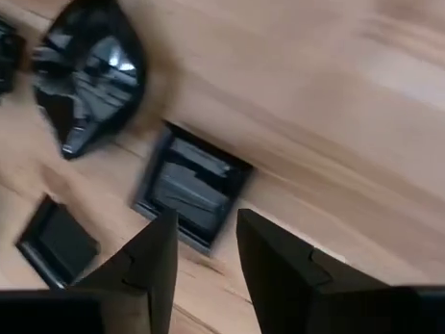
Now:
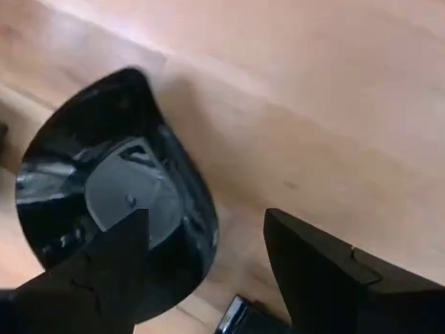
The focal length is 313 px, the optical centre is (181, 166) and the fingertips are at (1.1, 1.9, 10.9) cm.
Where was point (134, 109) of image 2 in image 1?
[105, 11]
